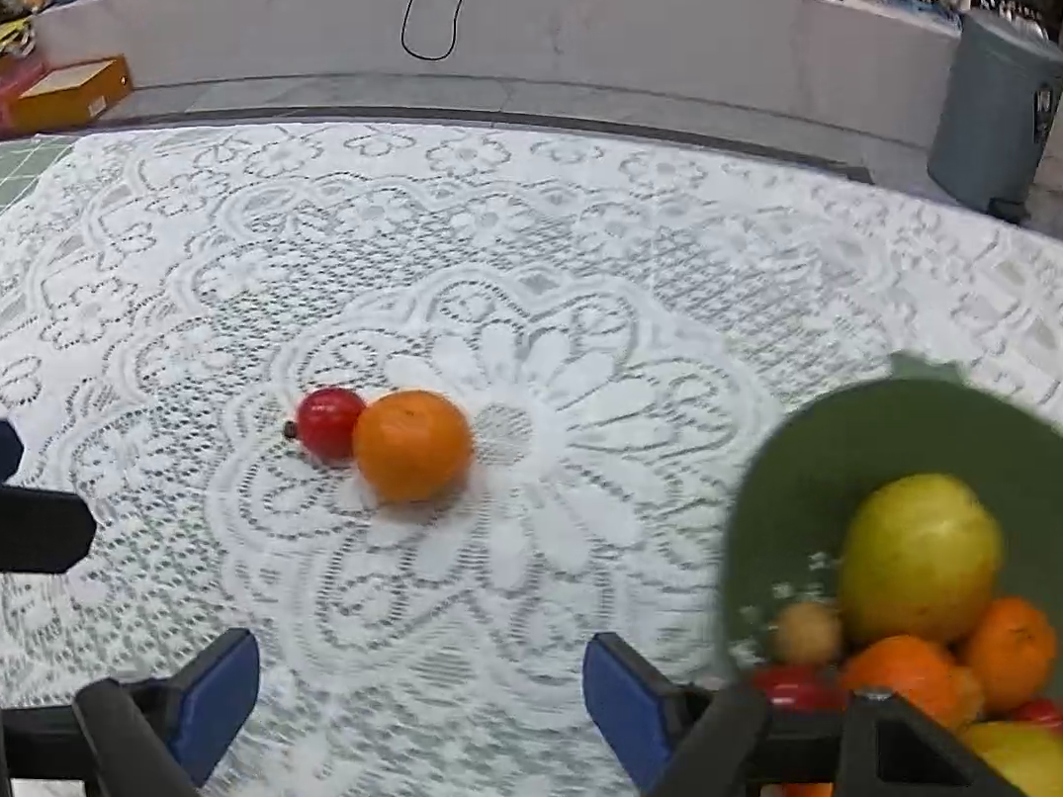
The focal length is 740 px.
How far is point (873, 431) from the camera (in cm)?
22.9
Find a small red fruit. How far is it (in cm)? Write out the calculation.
Pixel: (326, 416)
Endpoints: (315, 454), (333, 387)
Span in the image = √((333 − 315)² + (454 − 387)²) = 69 px
Physical span ≈ 3.0 cm
Depth = focal length × physical span ÷ span in the image = 740 × 3.0 ÷ 69 = 32.2 cm
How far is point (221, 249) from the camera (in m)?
0.449
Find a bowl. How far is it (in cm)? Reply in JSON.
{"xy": [1040, 510], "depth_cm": 21.1}
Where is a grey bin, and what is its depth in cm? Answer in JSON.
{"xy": [1008, 135], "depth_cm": 102.4}
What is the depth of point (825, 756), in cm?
7.4
